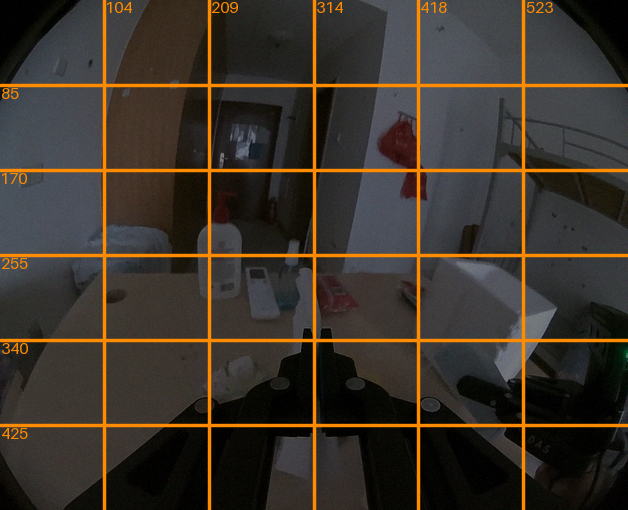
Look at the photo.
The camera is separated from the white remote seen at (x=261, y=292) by forty-five centimetres.
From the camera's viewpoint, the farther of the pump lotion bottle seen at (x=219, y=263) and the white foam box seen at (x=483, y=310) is the pump lotion bottle.
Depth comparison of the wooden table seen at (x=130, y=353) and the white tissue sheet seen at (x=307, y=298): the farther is the wooden table.
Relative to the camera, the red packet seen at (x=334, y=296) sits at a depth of forty-four centimetres.
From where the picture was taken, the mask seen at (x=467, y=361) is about sixteen centimetres away.
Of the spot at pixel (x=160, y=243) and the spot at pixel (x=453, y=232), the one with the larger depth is the spot at pixel (x=453, y=232).
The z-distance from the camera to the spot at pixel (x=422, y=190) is one hundred sixty-eight centimetres.
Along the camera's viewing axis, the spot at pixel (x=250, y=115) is three hundred seventeen centimetres out.
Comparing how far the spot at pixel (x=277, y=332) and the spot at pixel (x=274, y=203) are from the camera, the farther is the spot at pixel (x=274, y=203).
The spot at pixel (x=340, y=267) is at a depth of one hundred ninety centimetres.
